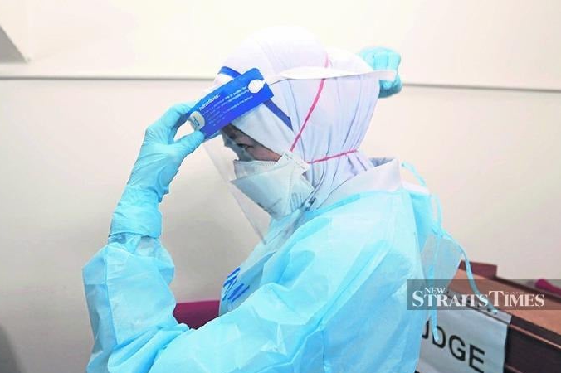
the depth at the white n95 mask at (275,184)?
approx. 63.8 centimeters
Estimate how far from the lens the white sign at (468,359) is.
approx. 83.7 centimeters
distance from camera to the blue nitrile glove at (153,173)?
approx. 68.8 centimeters
Give the 3D distance separating the spot at pixel (509,328) and the blue nitrile glove at (153,173).
approx. 58.3 centimeters
Where along the depth axis is the spot at pixel (401,287), counting from the camera?
approx. 56.3 centimeters
What's farther from the viewpoint: the spot at pixel (509,328) or the spot at pixel (117,11)?
the spot at pixel (117,11)
Tell me the distance between the white n95 mask at (275,184) and the white sign at (468,359).
approx. 47.4 centimeters
